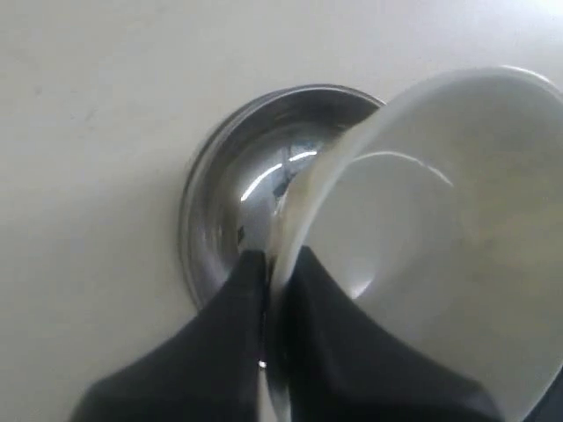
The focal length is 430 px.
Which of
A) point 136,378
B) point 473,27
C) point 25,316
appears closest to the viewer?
point 136,378

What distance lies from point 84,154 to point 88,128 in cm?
1.4

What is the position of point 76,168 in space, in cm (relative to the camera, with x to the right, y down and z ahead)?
(-11.0, -1.2, 23.6)

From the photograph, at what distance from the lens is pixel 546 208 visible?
16.9cm

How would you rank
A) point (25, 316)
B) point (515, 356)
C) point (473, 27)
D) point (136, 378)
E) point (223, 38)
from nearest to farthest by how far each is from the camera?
point (136, 378), point (515, 356), point (25, 316), point (223, 38), point (473, 27)

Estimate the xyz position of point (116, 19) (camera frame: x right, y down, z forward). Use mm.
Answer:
(-93, -98, 250)

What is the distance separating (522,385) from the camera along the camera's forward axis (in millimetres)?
160

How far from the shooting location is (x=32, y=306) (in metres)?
0.224

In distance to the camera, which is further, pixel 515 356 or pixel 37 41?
pixel 37 41

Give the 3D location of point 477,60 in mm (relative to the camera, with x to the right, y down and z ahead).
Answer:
(158, -105, 349)

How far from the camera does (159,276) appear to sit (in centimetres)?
24.8

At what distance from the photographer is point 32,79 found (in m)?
0.232

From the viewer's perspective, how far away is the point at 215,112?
0.875 feet

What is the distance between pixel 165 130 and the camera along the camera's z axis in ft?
0.836

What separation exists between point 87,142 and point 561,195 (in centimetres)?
22.6

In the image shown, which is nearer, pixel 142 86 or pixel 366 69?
pixel 142 86

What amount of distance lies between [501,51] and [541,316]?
26.7 cm

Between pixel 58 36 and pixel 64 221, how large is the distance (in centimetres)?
10.1

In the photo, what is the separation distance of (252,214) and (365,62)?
0.141 m

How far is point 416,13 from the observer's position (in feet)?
1.077

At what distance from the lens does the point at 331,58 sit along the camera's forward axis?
0.299 m

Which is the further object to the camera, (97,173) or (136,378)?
(97,173)

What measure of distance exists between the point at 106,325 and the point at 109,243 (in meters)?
0.044
